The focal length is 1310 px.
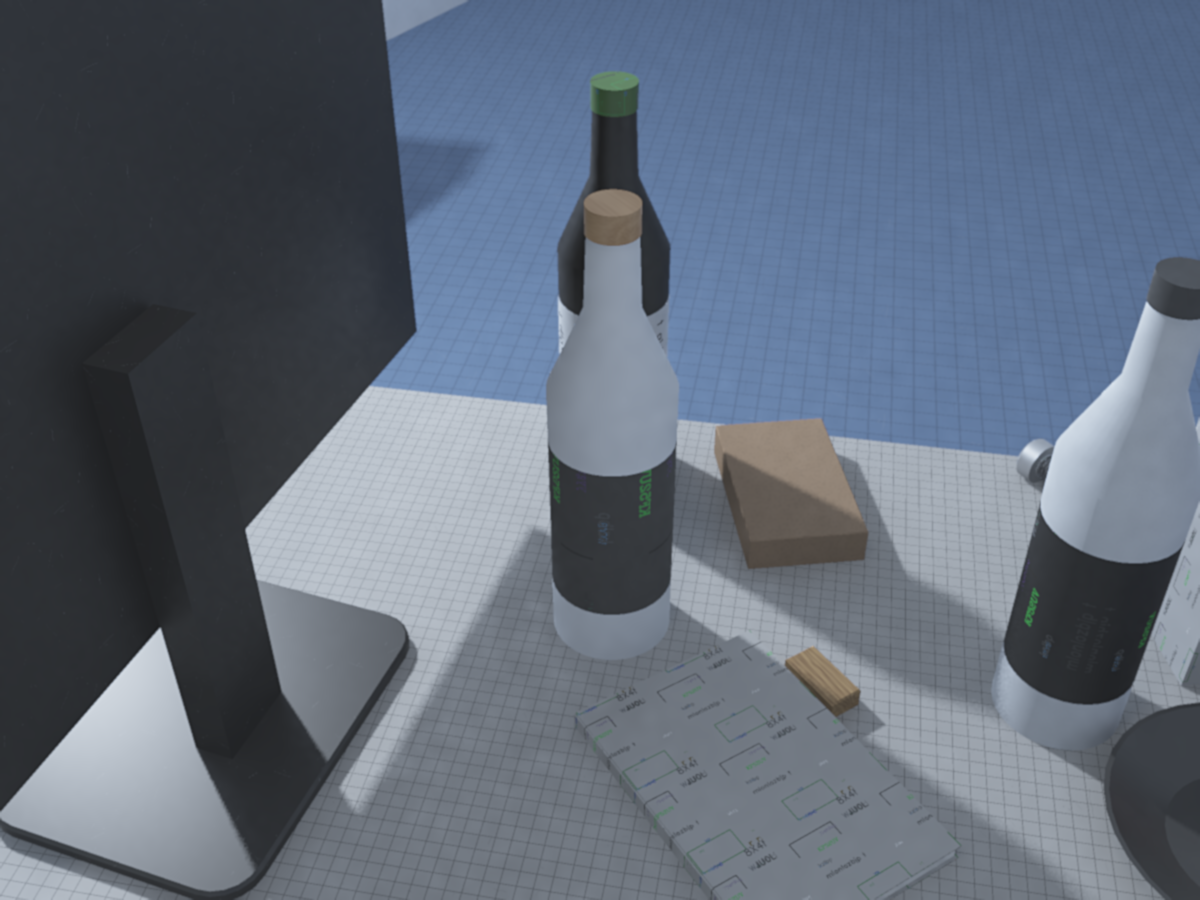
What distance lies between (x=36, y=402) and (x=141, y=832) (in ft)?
0.886

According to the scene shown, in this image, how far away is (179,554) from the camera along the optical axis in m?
0.662

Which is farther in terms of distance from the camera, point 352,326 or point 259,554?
point 259,554

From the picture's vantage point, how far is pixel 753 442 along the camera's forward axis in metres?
0.966

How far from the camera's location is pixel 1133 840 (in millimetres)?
701

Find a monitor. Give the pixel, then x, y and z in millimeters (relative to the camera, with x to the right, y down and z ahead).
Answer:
(123, 427), at (-224, -11, 615)

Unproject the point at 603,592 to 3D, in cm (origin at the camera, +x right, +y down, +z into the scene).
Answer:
(0.2, 8.7, 79.5)

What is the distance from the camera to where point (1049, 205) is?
2956 mm

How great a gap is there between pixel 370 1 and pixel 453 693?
0.421 meters

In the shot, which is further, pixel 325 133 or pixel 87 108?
pixel 325 133

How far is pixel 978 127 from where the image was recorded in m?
3.288

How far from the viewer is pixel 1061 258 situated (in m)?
2.766

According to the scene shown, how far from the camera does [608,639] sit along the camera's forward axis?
0.820 meters

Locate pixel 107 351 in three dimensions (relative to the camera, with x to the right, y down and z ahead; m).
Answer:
(-0.228, -0.046, 0.606)

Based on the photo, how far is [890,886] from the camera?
68.8cm

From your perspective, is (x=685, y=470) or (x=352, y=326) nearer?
(x=352, y=326)

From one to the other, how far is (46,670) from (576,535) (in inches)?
11.71

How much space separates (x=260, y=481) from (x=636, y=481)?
0.733 feet

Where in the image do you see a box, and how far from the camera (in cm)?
(788, 494), 91.9 cm
